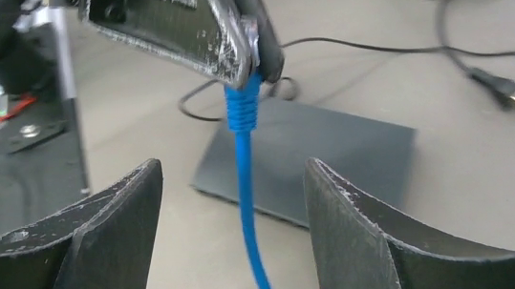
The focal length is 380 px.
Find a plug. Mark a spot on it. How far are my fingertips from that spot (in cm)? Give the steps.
Where the fingertips would meet: at (233, 167), depth ≈ 14.9 cm
Plug: at (508, 92), depth ≈ 29.1 cm
Forward = object depth − fingertip depth = 29.1 − 14.9 = 14.2 cm
Right of the fingertips ≈ 21.3 cm
Down from the fingertips ≈ -4.0 cm
Distance = √(forward² + right² + down²) = √(14.2² + 21.3² + (-4.0)²) = 25.9 cm
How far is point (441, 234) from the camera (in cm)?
8.0
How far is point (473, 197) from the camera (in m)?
0.277
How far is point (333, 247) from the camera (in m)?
0.103
